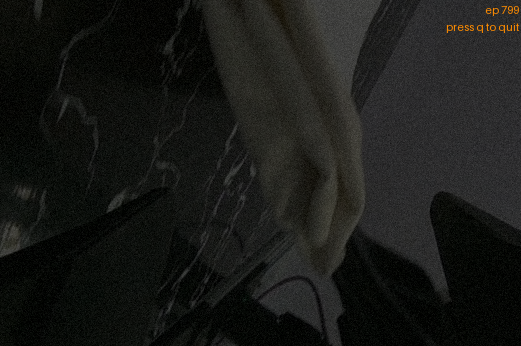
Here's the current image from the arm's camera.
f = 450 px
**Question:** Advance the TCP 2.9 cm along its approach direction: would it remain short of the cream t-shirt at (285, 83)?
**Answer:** yes

